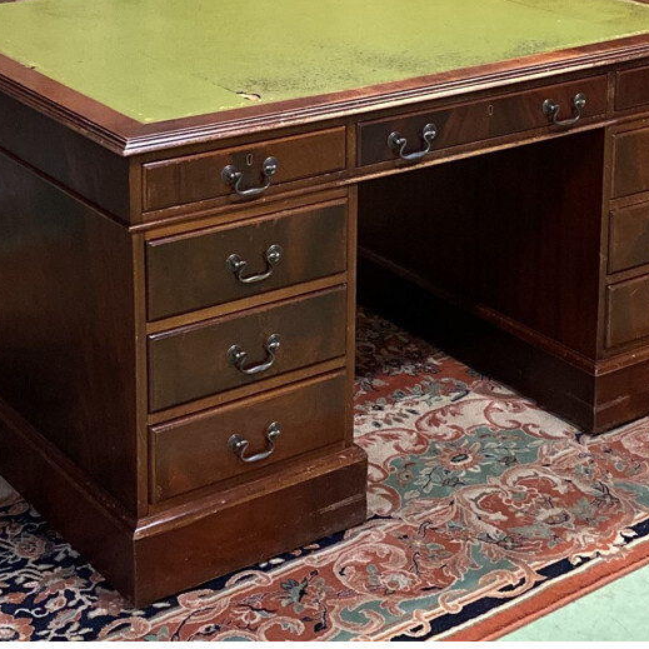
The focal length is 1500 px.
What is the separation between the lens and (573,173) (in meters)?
3.36

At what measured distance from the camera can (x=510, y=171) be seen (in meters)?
3.55

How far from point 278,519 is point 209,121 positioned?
0.82 metres

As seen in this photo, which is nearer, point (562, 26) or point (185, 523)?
point (185, 523)

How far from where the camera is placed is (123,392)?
2.72 meters

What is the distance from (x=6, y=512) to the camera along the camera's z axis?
3132 mm

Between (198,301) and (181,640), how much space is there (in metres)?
0.61

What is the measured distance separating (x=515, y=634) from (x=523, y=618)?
0.17ft

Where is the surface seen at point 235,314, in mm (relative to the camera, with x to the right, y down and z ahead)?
(-164, -18, 2757)

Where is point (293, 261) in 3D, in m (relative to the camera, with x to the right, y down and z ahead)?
(-0.06, -0.12, 2.80)

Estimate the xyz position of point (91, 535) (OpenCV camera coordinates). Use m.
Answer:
(-0.45, 0.41, 2.91)

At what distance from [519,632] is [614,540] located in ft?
1.35

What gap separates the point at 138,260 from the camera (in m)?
2.59

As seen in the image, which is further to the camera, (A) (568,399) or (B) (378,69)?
(A) (568,399)

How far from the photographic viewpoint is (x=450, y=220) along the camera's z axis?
3.76 meters

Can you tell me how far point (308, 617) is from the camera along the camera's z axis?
2.79 metres

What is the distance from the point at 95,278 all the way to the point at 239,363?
0.31 m

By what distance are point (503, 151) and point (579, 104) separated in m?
0.43

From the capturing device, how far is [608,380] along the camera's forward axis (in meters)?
3.46

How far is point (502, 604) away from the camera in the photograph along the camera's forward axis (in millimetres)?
2830
